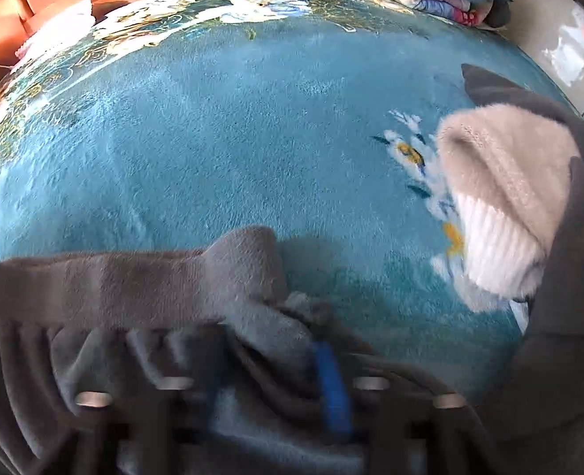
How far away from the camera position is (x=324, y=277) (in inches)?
7.17

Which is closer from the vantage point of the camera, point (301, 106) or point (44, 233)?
point (44, 233)

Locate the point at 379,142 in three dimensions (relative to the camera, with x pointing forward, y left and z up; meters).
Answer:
(0.271, -0.096, 0.104)

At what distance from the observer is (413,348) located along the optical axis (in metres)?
0.164

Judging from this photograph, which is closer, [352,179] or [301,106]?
[352,179]

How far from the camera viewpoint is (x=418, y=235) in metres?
0.214

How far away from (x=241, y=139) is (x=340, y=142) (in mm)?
97

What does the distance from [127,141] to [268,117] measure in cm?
14.7

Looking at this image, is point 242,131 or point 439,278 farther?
point 242,131

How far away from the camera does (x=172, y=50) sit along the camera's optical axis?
35.7 cm

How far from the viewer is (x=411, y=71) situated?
42.7cm

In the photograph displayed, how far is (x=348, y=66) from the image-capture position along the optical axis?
1.230 feet

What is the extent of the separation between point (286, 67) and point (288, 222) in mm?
277

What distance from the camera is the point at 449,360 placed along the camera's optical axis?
161 mm

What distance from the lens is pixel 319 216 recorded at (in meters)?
0.207

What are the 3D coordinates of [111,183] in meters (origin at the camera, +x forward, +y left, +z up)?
(0.194, 0.155, 0.051)

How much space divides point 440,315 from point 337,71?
0.360 metres
